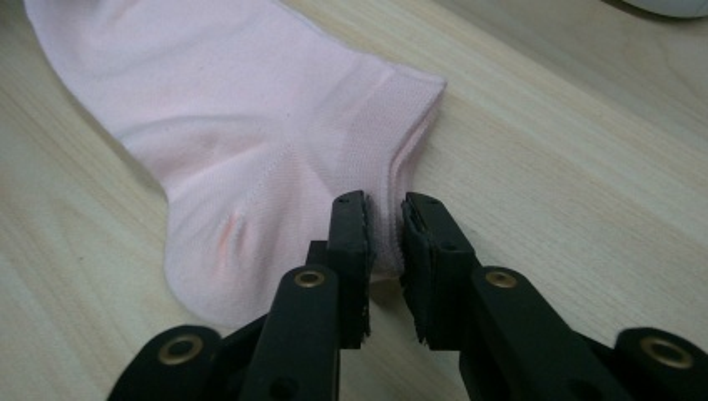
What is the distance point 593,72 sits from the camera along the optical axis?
0.136 meters

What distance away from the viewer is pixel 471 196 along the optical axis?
4.78 inches

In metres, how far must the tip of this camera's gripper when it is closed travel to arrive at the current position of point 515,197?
0.046

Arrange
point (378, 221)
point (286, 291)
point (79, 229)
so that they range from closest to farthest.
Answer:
point (286, 291), point (378, 221), point (79, 229)

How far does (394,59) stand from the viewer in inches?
5.60

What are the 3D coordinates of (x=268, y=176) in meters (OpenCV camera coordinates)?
(-0.024, -0.007, 0.102)

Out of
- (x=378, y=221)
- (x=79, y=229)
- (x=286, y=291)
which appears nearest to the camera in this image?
(x=286, y=291)

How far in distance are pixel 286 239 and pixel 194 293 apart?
27 millimetres

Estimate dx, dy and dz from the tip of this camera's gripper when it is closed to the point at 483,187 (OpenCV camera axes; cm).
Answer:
(3.5, -1.1, 1.0)

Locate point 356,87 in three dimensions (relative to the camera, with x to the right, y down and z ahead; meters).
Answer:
(0.001, -0.036, 0.118)

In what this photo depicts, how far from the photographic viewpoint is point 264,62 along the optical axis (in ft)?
0.419

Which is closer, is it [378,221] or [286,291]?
[286,291]

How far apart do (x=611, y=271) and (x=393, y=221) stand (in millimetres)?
74

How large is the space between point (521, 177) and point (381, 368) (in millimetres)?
77

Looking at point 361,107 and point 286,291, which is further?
point 361,107

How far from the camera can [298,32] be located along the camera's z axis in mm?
133

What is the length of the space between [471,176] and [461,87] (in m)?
0.036

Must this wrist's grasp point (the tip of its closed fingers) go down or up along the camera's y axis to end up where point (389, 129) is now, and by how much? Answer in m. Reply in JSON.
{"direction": "up", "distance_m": 0.027}

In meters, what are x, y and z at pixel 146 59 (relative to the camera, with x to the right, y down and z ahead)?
(-0.076, -0.051, 0.131)

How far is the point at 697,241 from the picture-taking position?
11.3cm

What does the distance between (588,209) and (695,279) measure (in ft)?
0.115

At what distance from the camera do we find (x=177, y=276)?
99 millimetres

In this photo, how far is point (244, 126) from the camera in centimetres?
11.3

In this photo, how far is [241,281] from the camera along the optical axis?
9.4 cm

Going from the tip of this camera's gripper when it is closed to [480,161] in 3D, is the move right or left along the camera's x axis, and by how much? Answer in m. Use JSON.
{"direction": "right", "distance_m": 0.035}

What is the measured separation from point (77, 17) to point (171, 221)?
0.100m

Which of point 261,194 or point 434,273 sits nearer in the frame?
point 434,273
